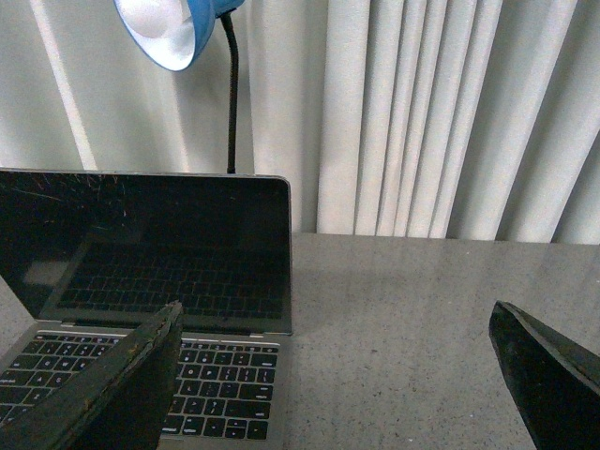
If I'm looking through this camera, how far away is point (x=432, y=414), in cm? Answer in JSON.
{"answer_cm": 34.9}
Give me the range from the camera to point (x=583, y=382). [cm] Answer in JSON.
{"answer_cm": 7.1}
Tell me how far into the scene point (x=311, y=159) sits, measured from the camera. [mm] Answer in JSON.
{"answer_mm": 592}
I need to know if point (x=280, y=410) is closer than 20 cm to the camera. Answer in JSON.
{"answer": false}
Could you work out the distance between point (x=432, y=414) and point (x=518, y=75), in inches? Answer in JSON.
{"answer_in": 17.0}
